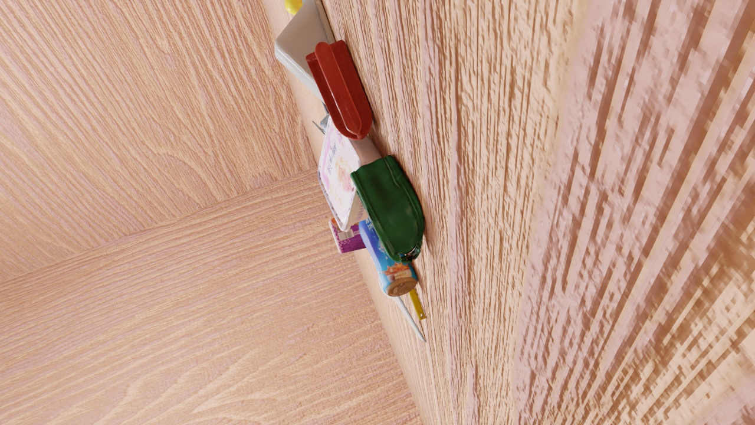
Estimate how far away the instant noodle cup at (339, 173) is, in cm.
87.9
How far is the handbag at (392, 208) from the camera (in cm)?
75.3
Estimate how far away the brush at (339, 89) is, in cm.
78.5
